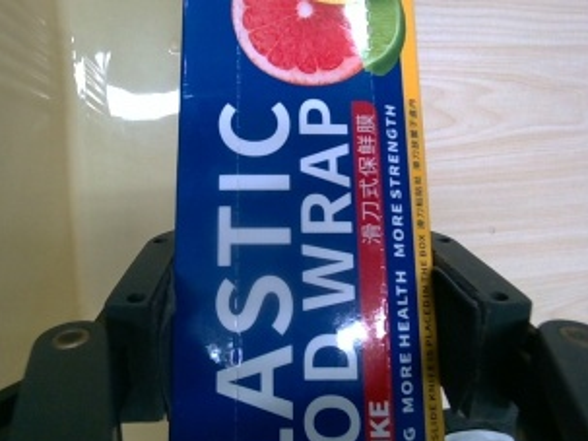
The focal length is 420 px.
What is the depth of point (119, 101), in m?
0.266
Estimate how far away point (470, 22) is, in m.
0.304
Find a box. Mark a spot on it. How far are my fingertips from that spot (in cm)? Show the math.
Where the fingertips would meet: at (292, 261), depth ≈ 11.4 cm
Box: at (305, 372), depth ≈ 8.1 cm
Ahead = object depth − fingertip depth = 8.1 − 11.4 = -3.3 cm
Right of the fingertips ≈ 0.0 cm
Down from the fingertips ≈ 1.9 cm
Distance = √(ahead² + right² + down²) = √((-3.3)² + 0.0² + 1.9²) = 3.8 cm
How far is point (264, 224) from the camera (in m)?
0.086
